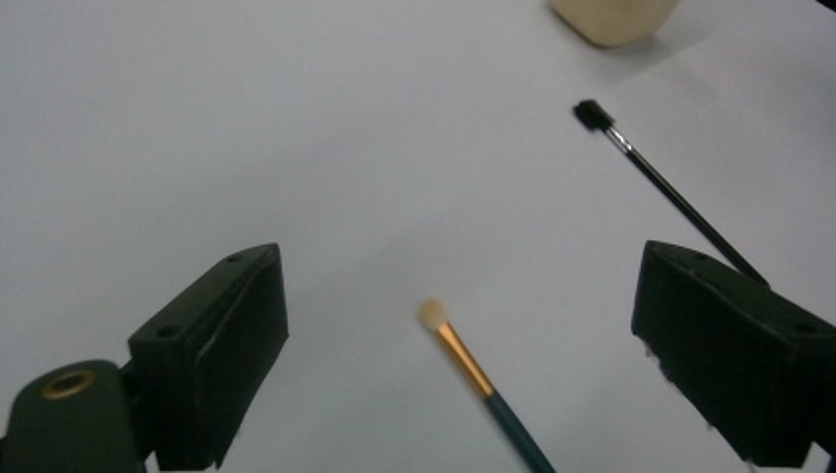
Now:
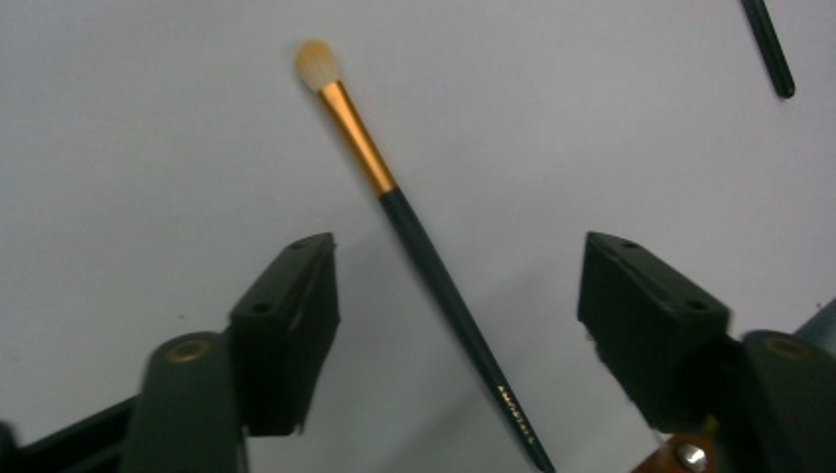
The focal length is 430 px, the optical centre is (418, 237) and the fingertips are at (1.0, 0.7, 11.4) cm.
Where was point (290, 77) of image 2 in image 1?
[417, 324]
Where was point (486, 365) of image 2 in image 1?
out of view
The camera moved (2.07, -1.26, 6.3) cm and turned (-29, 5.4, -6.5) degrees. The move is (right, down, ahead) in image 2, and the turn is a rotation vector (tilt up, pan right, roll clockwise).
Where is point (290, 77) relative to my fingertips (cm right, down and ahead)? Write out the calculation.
In image 1: (417, 324)
Lens distortion: small
Without the rotation = (417, 324) rotated by (29, -5.4, 6.5) degrees = (378, 98)
Disparity in x = 378 - 290 = 88 px
Pixels from centre = 378 - 418 = -40 px
Depth = (focal length · move right - pixels from centre · move ahead) / disparity = (430 · 2.07 - (-40) · 6.3) / 88 = (890.1 - (-252)) / 88 = 1142.1 / 88 = 13.0 cm
Right of the camera = (x - centre x) · depth / focal length = (290 - 418) · 13.0 / 430 = -3.9 cm
Down from the camera = (y - centre y) · depth / focal length = (77 - 237) · 13.0 / 430 = -4.8 cm
Offset = (right, down, depth) - fingertips = (-3.9, -4.8, 13.0) - (1.0, 0.7, 11.4) = (-4.9, -5.5, 1.6) cm
Would closing now pinch that exact spot? no
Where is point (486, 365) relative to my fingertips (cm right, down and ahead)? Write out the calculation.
In image 1: out of view, so can't triangulate
Depth ≈ 14.2 cm
Right of the camera = (x - centre x) · depth / focal length = (486 - 418) · 14.2 / 430 = 2.2 cm
Down from the camera = (y - centre y) · depth / focal length = (365 - 237) · 14.2 / 430 = 4.2 cm
Offset = (right, down, depth) - fingertips = (2.2, 4.2, 14.2) - (1.0, 0.7, 11.4) = (1.2, 3.5, 2.8) cm
Would closing now pinch that exact spot? no
